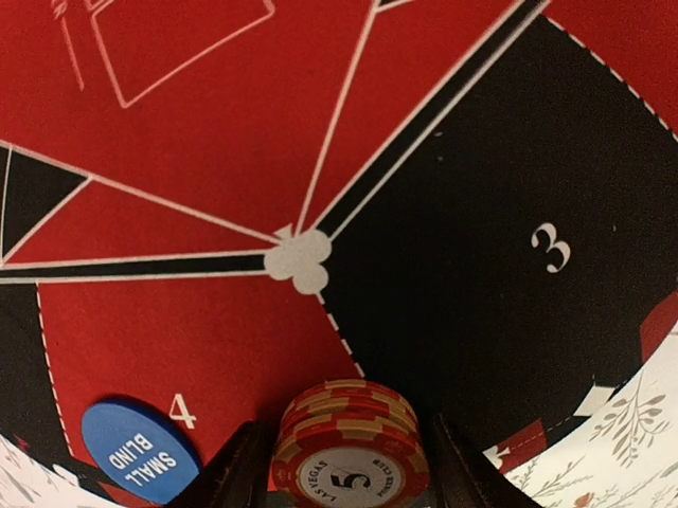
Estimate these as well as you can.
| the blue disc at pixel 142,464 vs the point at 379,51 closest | the point at 379,51 |
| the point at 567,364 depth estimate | 9.0 centimetres |
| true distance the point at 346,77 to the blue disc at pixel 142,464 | 13.5 centimetres |
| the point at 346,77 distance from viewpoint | 7.6 centimetres |
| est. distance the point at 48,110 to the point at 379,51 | 9.6 centimetres |
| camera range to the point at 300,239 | 8.4 centimetres |
